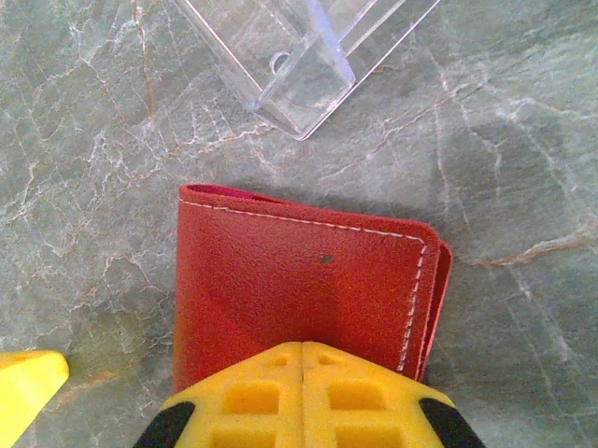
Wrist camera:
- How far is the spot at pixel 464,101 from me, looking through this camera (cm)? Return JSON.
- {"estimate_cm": 8.5}
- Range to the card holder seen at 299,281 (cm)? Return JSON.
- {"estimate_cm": 9.1}
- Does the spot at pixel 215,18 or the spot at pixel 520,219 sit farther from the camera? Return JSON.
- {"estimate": "spot at pixel 215,18"}
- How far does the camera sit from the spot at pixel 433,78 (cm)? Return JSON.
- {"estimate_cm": 8.7}
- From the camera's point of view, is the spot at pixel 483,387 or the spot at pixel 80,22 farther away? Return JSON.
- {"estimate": "spot at pixel 80,22"}
